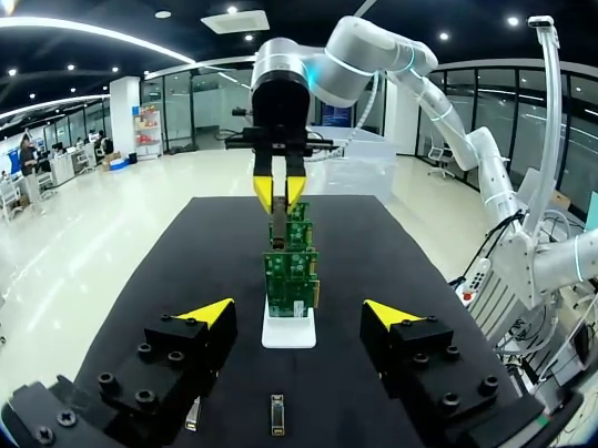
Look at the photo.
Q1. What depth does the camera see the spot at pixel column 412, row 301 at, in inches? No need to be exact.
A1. approximately 15 in

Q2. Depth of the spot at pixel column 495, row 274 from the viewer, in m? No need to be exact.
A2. approximately 0.53 m

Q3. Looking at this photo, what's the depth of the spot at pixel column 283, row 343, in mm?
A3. approximately 314 mm

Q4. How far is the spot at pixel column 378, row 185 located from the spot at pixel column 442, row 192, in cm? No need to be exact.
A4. approximately 174 cm

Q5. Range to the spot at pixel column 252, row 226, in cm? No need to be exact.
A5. approximately 64 cm

